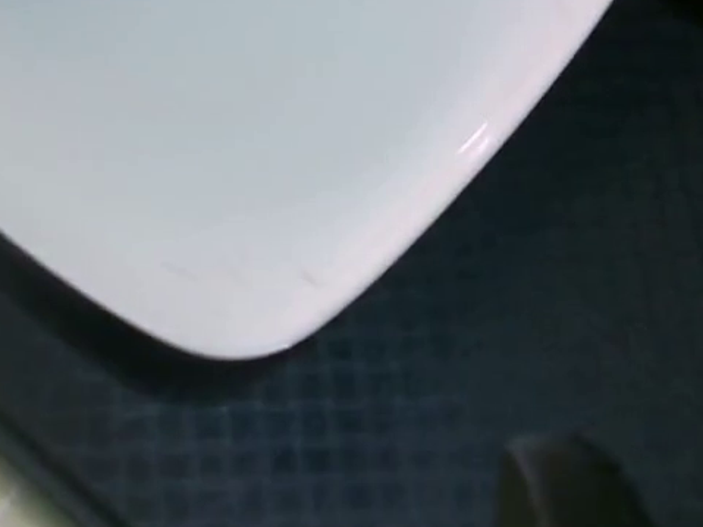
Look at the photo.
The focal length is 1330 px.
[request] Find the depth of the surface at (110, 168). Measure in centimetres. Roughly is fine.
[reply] 39 cm.
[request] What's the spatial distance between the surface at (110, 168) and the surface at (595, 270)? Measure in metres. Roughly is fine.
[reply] 0.15 m.
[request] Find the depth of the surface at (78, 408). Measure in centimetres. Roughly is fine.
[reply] 37 cm.
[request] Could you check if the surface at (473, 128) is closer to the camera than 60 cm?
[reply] Yes.
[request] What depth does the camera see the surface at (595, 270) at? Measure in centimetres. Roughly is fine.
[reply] 43 cm.
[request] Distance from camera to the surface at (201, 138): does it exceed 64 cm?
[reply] No.
